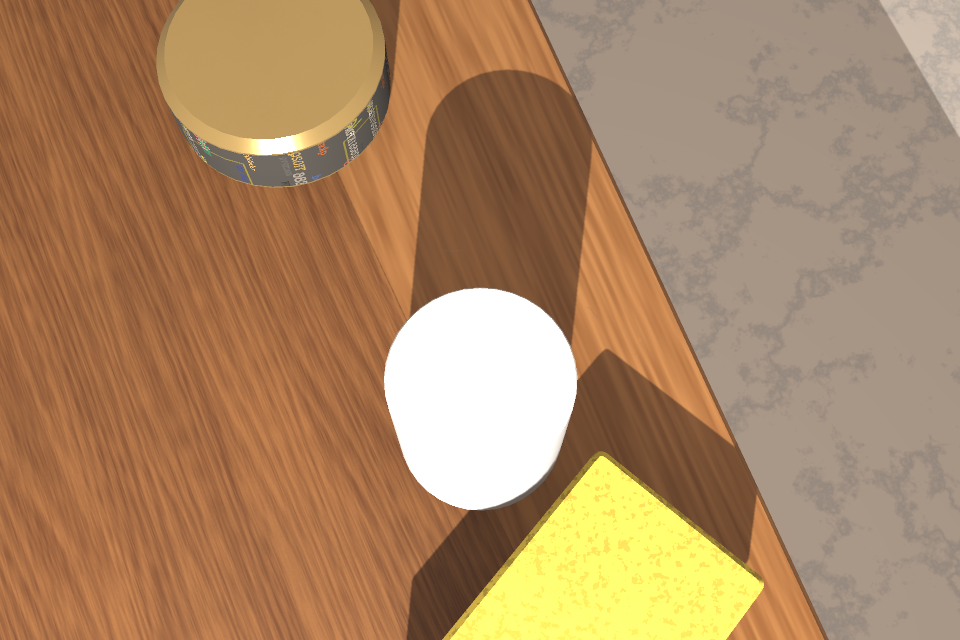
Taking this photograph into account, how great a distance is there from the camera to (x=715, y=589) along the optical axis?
0.351 m

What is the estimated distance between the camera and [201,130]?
400 millimetres

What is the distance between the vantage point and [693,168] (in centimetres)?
130.4

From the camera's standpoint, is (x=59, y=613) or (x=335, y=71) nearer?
(x=59, y=613)

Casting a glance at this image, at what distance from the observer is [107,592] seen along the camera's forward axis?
0.379 metres

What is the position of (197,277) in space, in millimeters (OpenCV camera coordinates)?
(-106, -16, 417)

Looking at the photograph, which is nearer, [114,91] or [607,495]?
[607,495]

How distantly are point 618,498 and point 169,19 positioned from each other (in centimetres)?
24.1

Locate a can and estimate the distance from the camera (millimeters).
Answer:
(275, 85), 404 millimeters

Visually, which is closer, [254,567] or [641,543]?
[641,543]

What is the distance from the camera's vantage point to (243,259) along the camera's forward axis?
1.376 feet

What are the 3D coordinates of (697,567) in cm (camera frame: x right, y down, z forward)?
(6.9, 7.9, 35.4)

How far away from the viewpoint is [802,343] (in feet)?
4.048

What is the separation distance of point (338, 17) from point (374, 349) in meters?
0.124

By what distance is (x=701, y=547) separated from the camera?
356 millimetres

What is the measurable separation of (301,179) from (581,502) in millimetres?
162

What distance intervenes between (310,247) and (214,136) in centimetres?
5.4

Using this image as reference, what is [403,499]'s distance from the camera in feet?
1.279
